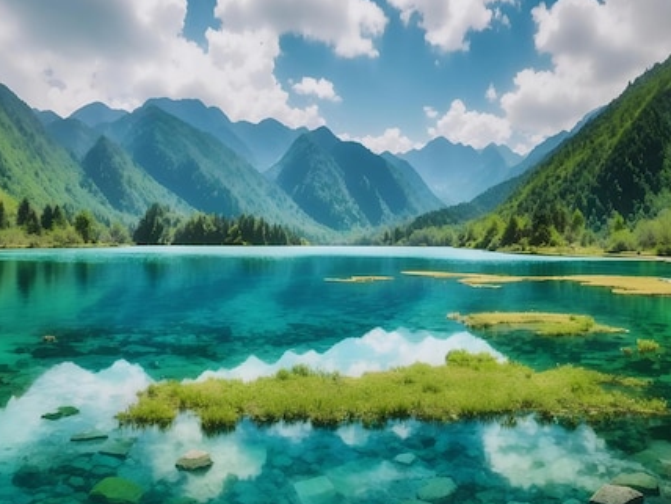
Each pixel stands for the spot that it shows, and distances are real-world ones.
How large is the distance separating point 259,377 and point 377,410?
6.70 meters

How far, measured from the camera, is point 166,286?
255 feet

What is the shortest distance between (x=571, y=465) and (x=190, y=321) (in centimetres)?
3603

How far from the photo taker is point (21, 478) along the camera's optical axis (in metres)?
14.7

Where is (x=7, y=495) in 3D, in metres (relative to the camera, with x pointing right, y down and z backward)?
(-8.82, 6.53, -13.57)

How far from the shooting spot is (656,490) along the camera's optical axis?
50.8 feet

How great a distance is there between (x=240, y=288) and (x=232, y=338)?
40.4 m

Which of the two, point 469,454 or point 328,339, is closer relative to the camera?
point 469,454

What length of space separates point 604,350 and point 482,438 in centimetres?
1991

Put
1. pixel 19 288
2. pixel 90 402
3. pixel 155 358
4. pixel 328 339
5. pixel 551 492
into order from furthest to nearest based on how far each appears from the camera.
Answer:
1. pixel 19 288
2. pixel 328 339
3. pixel 155 358
4. pixel 90 402
5. pixel 551 492

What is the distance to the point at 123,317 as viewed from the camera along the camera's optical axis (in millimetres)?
46780

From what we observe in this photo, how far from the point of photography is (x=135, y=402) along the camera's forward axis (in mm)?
22053

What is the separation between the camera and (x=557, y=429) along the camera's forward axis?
20756mm

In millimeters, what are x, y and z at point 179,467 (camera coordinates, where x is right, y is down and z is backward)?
(-4750, 6511, -15798)

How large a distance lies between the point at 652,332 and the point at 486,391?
87.5 ft

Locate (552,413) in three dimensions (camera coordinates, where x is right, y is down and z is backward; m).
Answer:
(8.68, 6.53, -22.52)

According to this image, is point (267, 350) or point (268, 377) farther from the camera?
point (267, 350)

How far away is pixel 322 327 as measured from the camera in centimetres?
4449

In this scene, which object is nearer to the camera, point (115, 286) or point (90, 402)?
point (90, 402)

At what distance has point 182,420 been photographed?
20.3 meters

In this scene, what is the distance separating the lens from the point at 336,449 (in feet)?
59.4

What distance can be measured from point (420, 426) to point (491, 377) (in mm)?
6923

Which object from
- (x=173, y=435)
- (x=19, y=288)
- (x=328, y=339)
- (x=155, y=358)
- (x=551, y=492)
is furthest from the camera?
(x=19, y=288)
